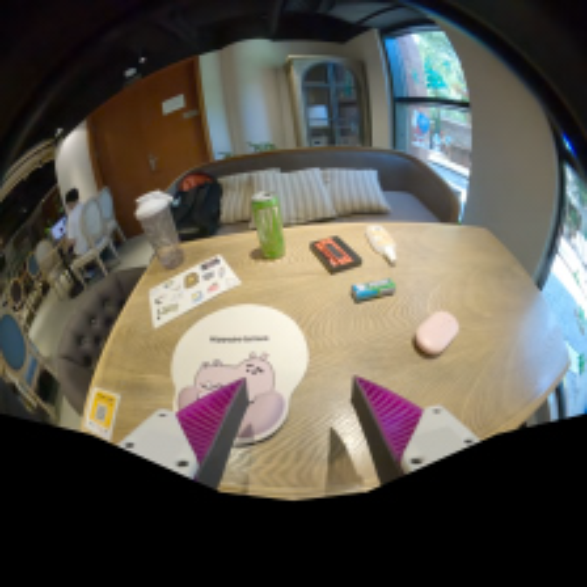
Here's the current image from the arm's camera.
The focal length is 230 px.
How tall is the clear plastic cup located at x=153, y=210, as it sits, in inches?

Around 8 in.

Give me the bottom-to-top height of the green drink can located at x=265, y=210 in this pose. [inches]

Around 6 in.

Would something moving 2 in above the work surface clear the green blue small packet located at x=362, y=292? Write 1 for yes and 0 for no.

1

